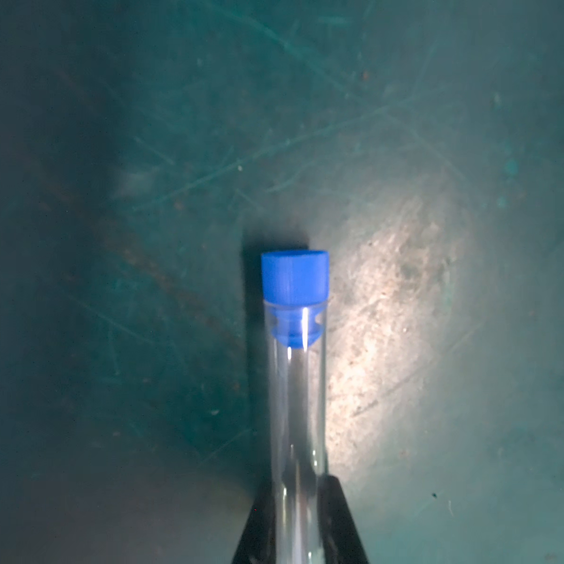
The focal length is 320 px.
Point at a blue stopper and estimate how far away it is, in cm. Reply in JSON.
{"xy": [293, 271], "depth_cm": 7.1}
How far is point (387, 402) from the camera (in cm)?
9.5
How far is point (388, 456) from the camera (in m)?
0.100
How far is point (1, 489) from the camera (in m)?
0.082
